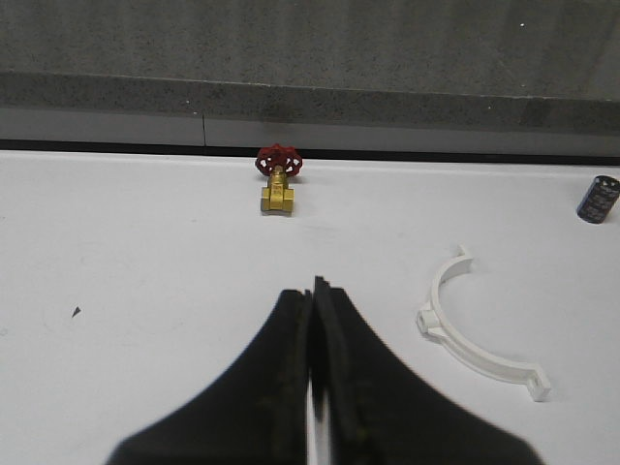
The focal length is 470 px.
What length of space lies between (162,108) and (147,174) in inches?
2.99

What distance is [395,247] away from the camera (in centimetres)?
47.8

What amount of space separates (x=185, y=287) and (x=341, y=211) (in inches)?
7.27

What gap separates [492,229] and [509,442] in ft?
1.575

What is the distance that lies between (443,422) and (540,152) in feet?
2.031

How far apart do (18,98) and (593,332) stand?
60.3 cm

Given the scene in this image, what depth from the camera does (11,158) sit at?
1.758 feet

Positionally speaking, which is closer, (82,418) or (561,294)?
(82,418)

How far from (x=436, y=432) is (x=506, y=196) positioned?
1.768 ft

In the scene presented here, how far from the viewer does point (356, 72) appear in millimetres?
555

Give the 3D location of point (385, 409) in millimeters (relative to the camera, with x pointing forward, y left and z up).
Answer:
(68, -11, -28)

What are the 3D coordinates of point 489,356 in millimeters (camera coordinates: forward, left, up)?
(367, -137, -112)

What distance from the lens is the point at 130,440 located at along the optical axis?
0.192 ft

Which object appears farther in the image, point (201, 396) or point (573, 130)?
point (573, 130)

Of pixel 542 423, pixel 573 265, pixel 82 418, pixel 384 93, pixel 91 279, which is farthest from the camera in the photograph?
pixel 384 93

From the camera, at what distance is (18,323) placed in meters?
0.376

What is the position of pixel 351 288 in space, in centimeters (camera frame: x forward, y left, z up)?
(43.3, -3.7, -7.0)

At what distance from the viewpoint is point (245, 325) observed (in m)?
0.392

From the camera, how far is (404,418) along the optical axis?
0.066m

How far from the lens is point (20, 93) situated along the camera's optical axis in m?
0.502

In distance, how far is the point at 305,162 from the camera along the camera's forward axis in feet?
1.898

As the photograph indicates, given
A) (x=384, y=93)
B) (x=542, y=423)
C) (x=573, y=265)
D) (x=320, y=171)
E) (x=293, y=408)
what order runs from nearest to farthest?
1. (x=293, y=408)
2. (x=542, y=423)
3. (x=573, y=265)
4. (x=384, y=93)
5. (x=320, y=171)

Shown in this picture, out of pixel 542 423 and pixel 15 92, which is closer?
pixel 542 423
